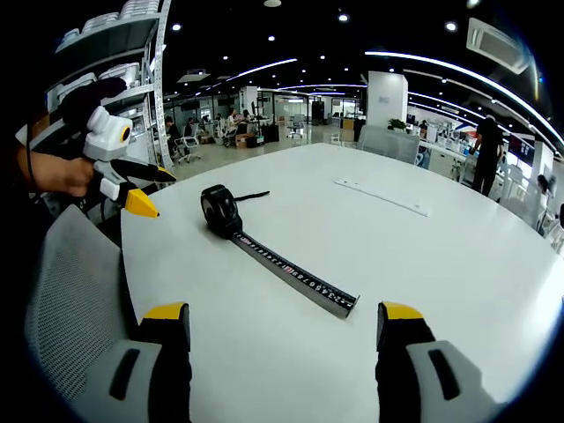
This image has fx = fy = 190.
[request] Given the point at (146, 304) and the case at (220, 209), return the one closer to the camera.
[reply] the point at (146, 304)
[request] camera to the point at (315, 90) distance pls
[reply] 5.27 meters
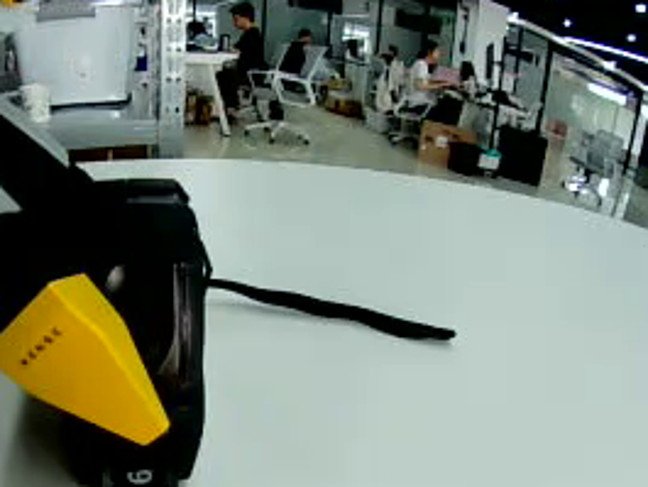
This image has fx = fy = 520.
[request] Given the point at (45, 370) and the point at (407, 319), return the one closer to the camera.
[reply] the point at (45, 370)
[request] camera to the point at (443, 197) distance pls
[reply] 0.56 meters
